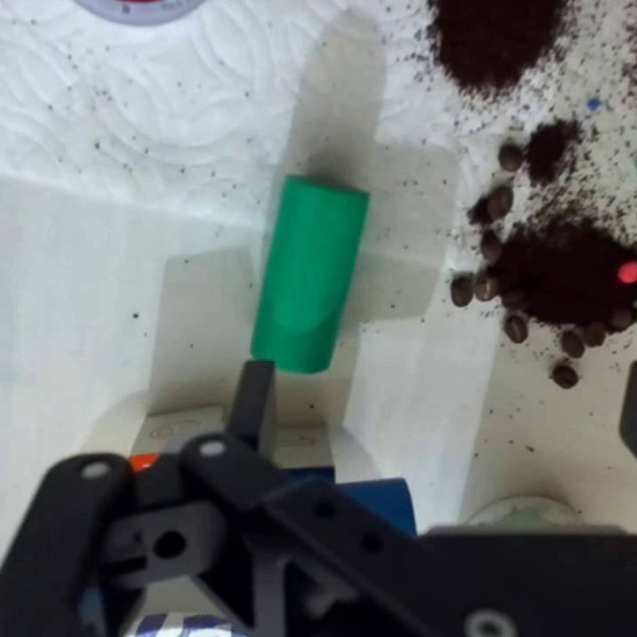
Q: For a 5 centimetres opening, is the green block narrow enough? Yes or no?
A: yes
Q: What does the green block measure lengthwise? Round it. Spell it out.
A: six centimetres
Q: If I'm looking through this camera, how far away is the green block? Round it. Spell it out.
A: twenty centimetres
